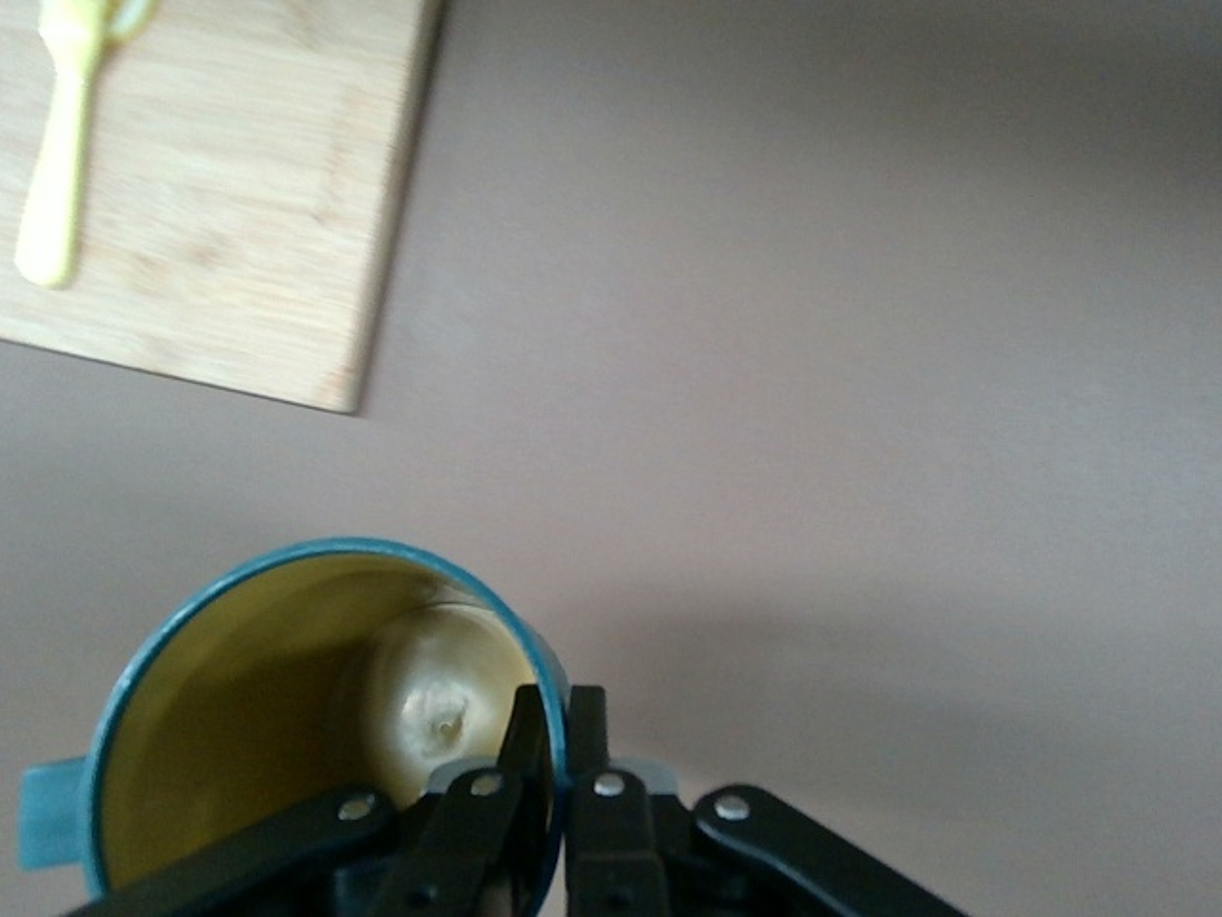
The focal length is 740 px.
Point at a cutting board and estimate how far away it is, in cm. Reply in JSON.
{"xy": [256, 119], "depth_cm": 36.3}
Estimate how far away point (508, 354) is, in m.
0.368
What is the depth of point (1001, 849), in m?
0.356
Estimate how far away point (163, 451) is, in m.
0.382
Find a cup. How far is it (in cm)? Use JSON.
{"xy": [346, 660], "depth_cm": 20.8}
